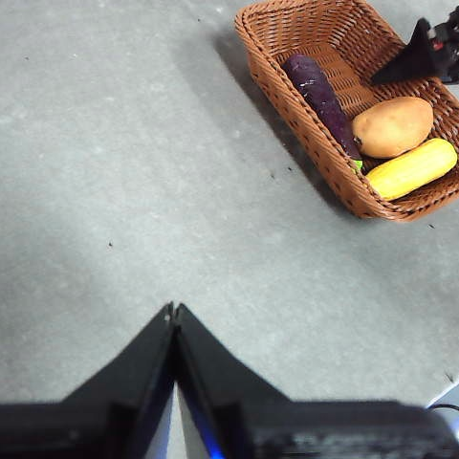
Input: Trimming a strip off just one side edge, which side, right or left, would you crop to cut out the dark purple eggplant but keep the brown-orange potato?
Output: left
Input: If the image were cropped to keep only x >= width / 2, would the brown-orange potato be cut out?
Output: no
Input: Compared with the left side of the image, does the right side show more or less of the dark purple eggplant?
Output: more
